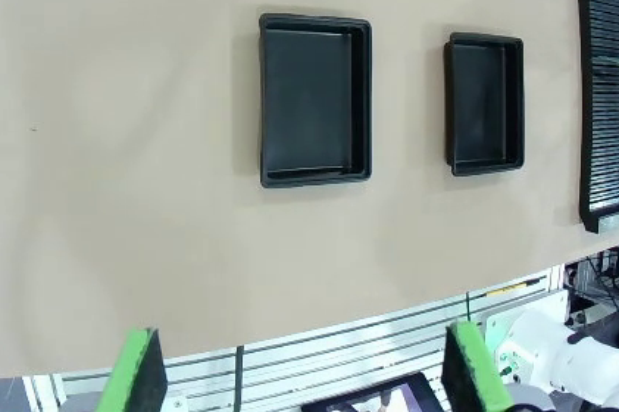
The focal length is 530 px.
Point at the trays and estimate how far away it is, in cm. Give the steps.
Location: (315, 99)
Edges: (315, 16), (315, 184)
Size in pixels = 184 - 16 = 168 px
True size ≈ 19.0 cm
Depth = focal length * true size / size in pixels = 530 * 19.0 / 168 = 59.9 cm
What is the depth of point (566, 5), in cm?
77.5
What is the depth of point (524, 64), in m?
0.748
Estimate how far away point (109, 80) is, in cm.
52.0
